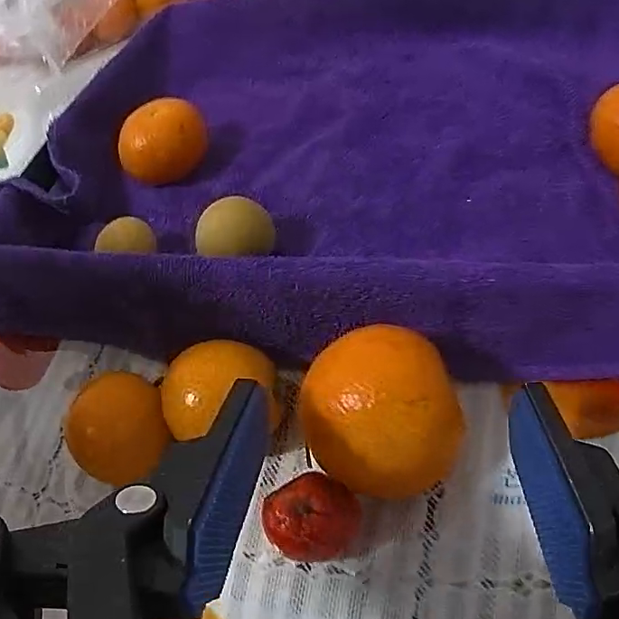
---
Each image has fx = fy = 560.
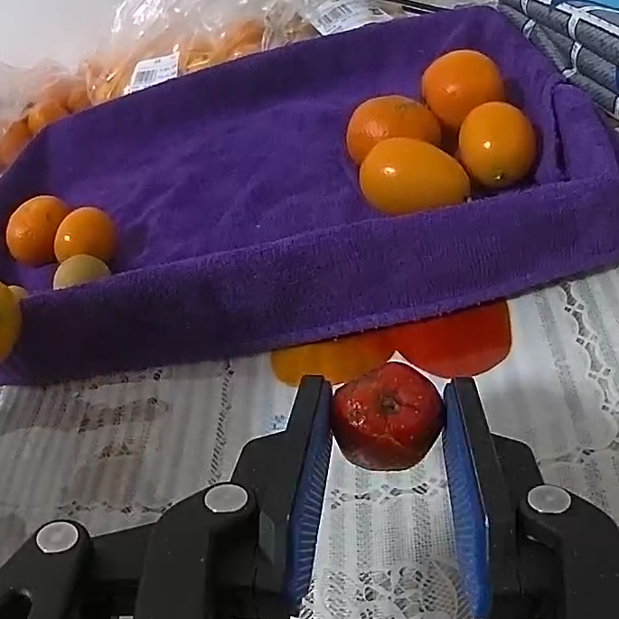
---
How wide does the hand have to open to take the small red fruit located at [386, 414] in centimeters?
2.4 cm
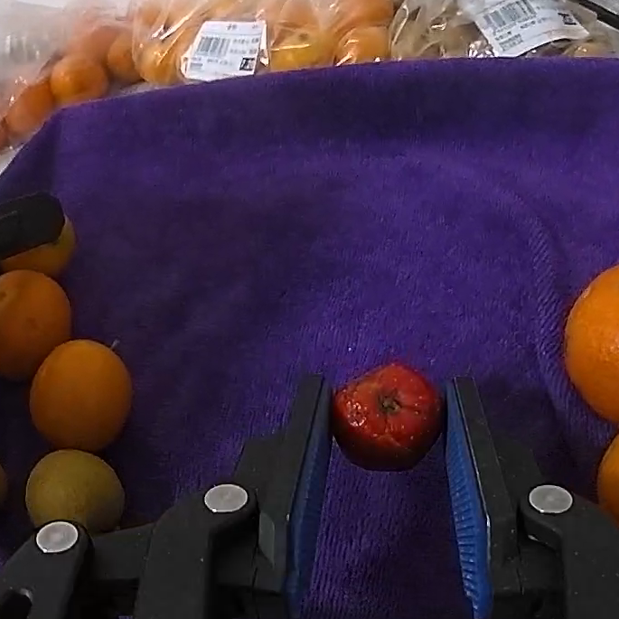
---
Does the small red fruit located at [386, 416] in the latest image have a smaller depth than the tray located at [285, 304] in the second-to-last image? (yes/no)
Yes
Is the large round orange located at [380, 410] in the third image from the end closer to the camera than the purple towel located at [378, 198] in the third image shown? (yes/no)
Yes
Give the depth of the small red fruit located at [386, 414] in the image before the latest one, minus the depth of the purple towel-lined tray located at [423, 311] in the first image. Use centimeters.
-3.6 cm
